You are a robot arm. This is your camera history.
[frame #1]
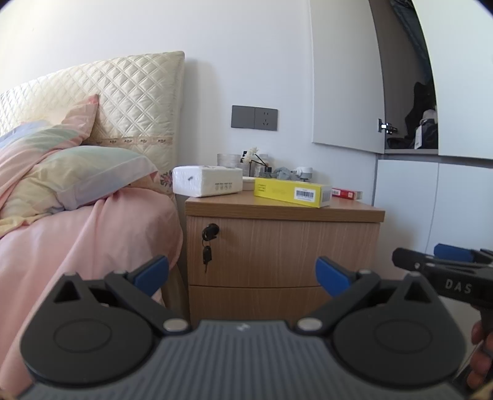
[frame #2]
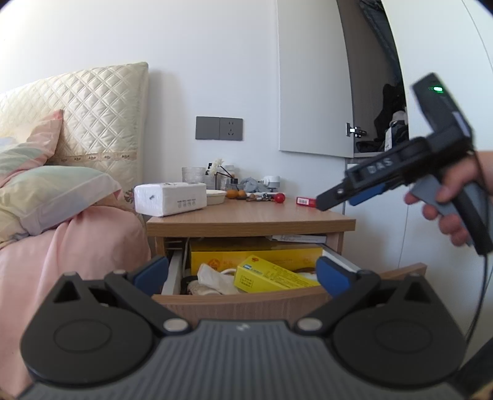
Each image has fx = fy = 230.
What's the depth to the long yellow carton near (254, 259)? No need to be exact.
around 38cm

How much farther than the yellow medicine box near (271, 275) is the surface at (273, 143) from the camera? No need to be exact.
around 51cm

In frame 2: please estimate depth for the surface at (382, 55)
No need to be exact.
around 86cm

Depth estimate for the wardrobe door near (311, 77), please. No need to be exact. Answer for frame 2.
around 81cm

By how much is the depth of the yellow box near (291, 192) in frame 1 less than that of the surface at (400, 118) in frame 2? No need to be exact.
31cm

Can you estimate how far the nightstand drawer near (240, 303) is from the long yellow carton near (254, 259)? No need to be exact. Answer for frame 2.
around 19cm

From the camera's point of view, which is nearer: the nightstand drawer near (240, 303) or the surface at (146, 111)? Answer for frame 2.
the nightstand drawer near (240, 303)

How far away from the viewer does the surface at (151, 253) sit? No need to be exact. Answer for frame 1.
around 41cm

